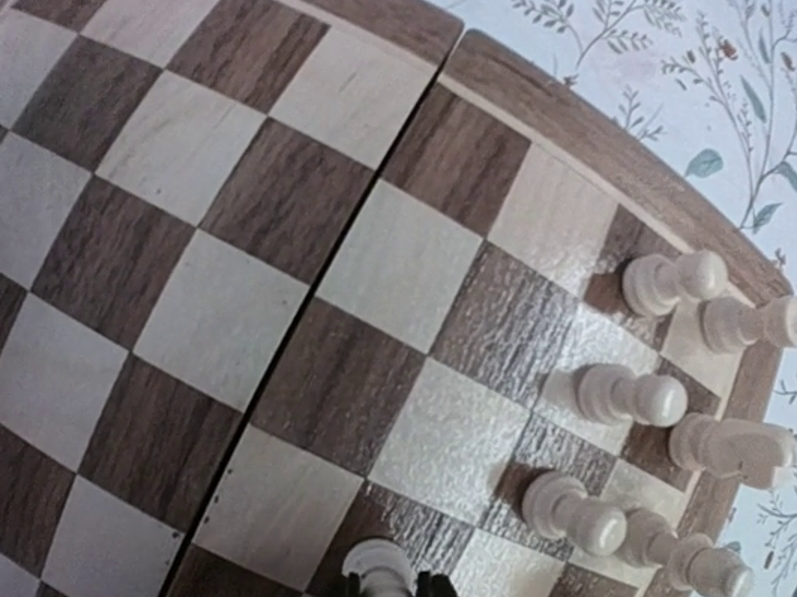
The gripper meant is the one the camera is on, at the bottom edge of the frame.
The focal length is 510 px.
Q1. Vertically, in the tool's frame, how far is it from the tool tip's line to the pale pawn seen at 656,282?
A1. 0.050m up relative to the gripper axis.

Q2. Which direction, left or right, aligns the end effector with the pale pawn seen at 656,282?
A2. Should be right.

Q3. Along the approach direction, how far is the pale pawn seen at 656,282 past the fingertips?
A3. Around 0.048m forward.

